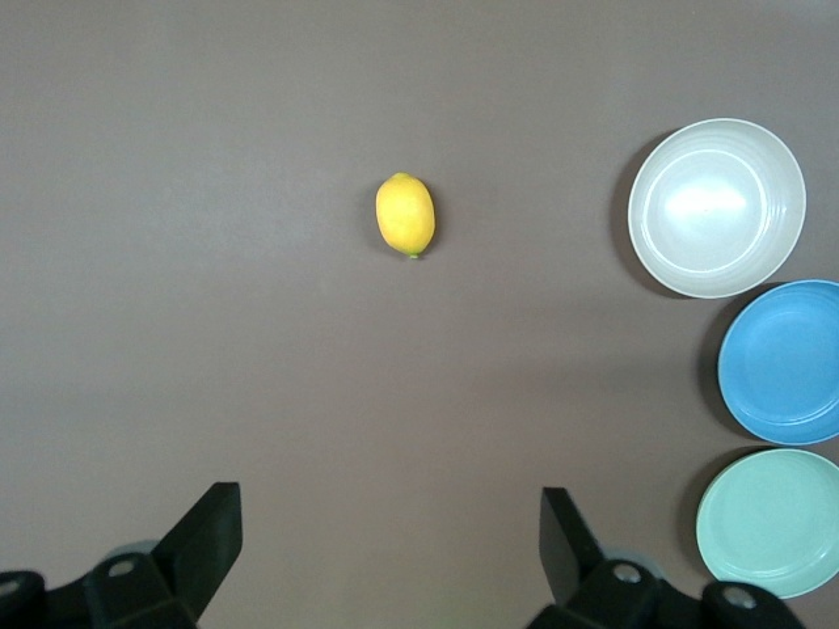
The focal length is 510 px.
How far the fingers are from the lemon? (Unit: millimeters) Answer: approx 409 millimeters
